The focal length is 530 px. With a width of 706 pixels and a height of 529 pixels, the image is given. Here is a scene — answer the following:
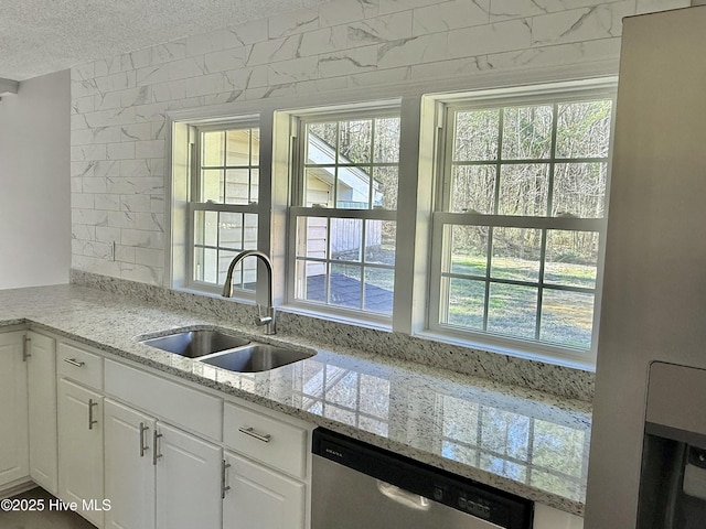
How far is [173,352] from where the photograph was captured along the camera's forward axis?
96.5 inches

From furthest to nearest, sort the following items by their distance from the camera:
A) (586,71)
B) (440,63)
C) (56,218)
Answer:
1. (56,218)
2. (440,63)
3. (586,71)

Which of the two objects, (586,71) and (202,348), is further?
(202,348)

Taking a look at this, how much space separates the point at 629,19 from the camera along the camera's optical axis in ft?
2.37

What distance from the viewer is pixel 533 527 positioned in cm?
119

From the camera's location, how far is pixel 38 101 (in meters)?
3.92

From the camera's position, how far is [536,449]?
1.33 m

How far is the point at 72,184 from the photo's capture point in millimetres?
3627

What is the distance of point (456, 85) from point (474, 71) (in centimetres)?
8

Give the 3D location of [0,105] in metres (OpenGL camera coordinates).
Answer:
(-2.83, 1.28, -4.21)

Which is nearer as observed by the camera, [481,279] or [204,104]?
[481,279]

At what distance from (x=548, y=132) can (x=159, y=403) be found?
176 cm

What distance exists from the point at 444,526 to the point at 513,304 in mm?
927

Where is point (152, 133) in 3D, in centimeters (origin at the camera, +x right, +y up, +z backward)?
(-117, 76, -307)

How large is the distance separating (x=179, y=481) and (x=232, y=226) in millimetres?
1408

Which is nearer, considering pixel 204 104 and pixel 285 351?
pixel 285 351

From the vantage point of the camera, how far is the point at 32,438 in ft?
8.84

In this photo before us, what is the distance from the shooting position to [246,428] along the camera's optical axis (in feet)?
5.66

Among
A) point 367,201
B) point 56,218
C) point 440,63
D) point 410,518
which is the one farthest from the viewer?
point 56,218

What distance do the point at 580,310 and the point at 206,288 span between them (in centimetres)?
200

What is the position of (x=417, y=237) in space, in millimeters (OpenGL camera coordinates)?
(256, 107, -2088)

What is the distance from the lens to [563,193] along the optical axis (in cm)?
185

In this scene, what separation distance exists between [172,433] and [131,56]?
2307 mm
